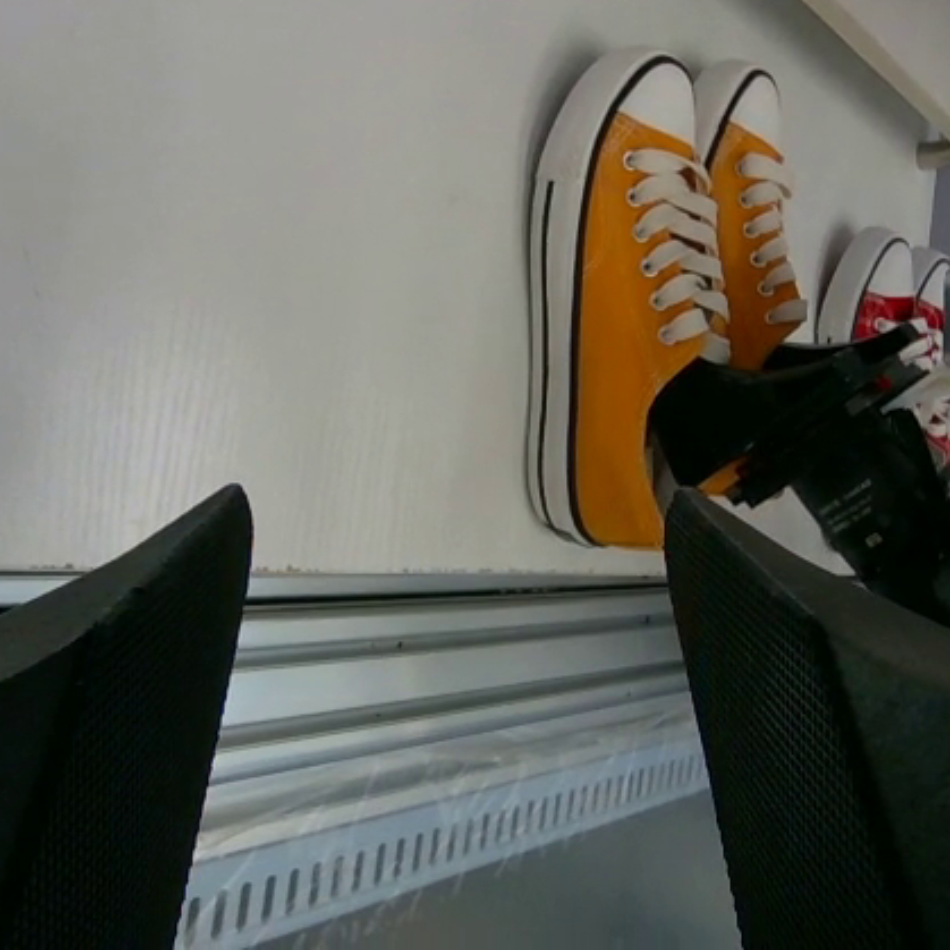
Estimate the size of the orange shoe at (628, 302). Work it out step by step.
Physical span ≈ 24.1 cm
Opposite edges: (626, 545), (631, 50)
Apparent span = √((631 − 626)² + (545 − 50)²) = 495 px
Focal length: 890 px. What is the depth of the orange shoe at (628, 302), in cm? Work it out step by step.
Depth = focal length × physical span / apparent span = 890 × 24.1 / 495 = 43.3 cm
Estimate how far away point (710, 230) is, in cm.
44.6
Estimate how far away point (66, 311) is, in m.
0.282
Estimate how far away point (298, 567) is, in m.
0.351
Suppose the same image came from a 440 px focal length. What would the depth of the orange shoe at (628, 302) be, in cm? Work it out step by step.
Depth = focal length × physical span / apparent span = 440 × 24.1 / 495 = 21.4 cm
